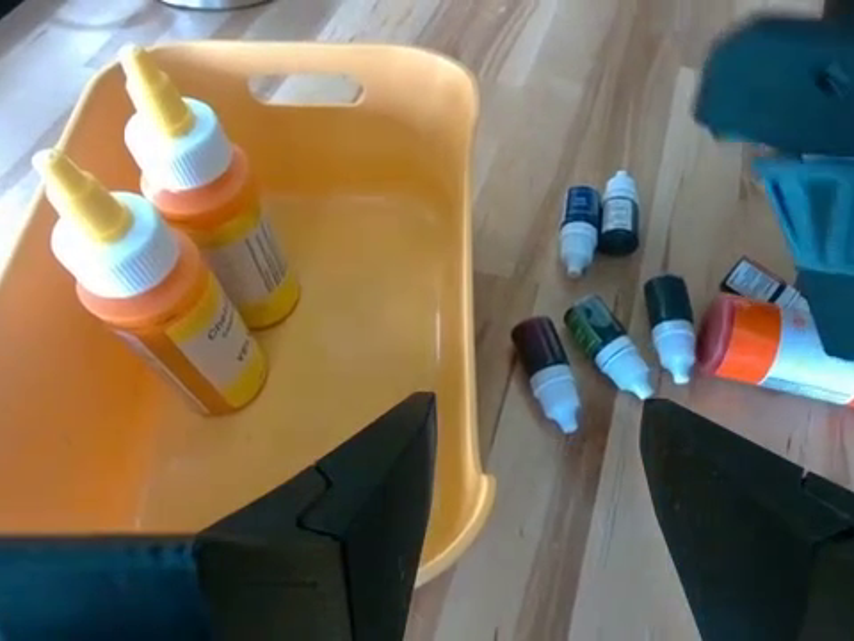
Question: Sorting the image centre and the orange bottle near <148, 287> by x ascending, which comes first, the object or the centre?
Answer: the object

Question: On a centred gripper, which side is a bumper pad against the orange tray near <73, 451> least needed, left or right?
Answer: right

Question: Where would you grab the orange tray near <73, 451>, its right or left side, to pull it in toward the middle of the image?
Answer: right

Question: If the camera image were accidentally flipped horizontally twice, which side of the gripper would the orange bottle near <148, 287> be on, right or left?
Answer: left

